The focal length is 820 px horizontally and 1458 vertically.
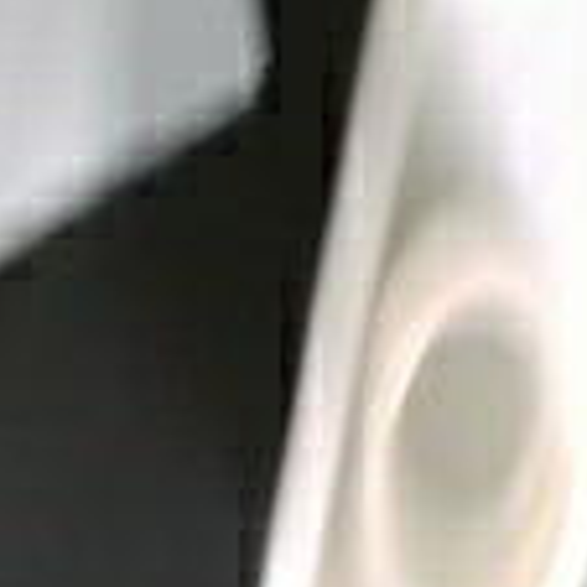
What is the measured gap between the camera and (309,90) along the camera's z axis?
0.14 meters

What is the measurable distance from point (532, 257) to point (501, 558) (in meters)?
0.03

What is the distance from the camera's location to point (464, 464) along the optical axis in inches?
5.53

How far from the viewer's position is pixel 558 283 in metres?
0.14

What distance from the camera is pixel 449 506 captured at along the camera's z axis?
0.14 metres

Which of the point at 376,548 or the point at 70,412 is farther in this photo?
the point at 70,412

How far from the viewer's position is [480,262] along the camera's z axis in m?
0.13

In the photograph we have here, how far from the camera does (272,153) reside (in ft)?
0.46

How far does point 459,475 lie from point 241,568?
4.0 cm

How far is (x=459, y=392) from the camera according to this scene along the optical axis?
139 mm

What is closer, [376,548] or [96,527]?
[376,548]

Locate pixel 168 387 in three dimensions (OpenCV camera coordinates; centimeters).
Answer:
(-2.2, 0.9, 14.5)

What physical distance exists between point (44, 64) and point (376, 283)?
0.06 m

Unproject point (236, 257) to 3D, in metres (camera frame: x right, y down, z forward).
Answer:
(-0.010, -0.003, 0.142)

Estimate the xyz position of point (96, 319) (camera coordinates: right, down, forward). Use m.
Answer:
(-0.034, 0.003, 0.145)

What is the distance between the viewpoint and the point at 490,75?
134mm

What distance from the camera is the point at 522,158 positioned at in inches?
5.33

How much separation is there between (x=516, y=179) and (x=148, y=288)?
0.208 ft

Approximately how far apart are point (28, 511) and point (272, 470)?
44 millimetres

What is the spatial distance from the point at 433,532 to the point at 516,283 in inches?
1.11
